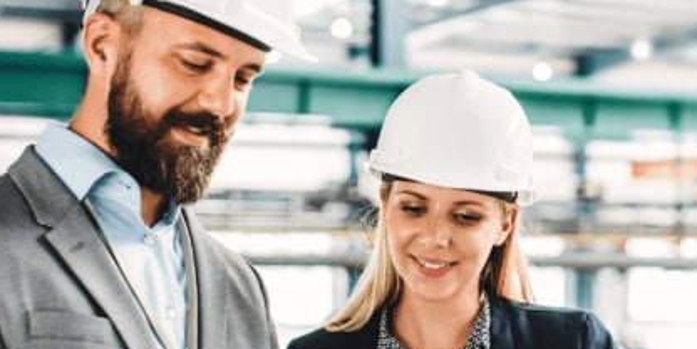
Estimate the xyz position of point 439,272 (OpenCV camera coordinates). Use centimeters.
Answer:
(20, 21, 262)

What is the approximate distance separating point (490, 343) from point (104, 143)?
1055 millimetres

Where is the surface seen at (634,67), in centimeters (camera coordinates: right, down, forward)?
(402, -150, 1729)

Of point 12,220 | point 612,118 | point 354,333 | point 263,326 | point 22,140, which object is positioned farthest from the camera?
point 22,140

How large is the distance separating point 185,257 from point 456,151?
33.3 inches

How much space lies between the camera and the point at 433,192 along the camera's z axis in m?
2.67

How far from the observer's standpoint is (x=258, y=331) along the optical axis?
6.88 feet

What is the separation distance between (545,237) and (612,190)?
307 inches

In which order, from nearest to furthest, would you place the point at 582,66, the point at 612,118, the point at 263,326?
the point at 263,326 → the point at 612,118 → the point at 582,66

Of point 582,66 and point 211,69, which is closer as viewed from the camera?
point 211,69

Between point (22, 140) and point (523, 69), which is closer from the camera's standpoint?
point (22, 140)

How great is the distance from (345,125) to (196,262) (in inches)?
182

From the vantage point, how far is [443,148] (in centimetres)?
271

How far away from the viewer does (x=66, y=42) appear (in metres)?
14.2

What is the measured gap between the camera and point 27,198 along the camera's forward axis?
1832 millimetres

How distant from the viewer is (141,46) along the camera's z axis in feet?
6.15

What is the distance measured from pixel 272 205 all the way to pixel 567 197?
229 inches

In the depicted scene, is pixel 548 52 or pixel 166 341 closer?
pixel 166 341

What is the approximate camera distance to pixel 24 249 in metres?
1.75

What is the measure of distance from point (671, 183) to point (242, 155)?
583 centimetres

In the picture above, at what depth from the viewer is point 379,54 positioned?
7.35 metres

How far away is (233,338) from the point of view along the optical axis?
2.01 m

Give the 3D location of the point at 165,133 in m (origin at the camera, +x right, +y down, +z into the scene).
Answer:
(-0.28, -0.06, 1.86)
